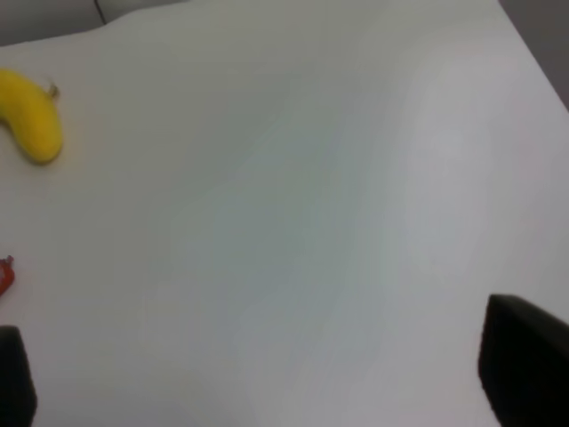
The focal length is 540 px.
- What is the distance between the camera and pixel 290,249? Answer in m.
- ~0.427 m
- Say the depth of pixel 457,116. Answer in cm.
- ~48.9 cm
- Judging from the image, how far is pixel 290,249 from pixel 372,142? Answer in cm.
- ~12.8 cm
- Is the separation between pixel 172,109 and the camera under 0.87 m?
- yes
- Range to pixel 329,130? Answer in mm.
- ~491 mm
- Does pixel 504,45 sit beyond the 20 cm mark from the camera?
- yes
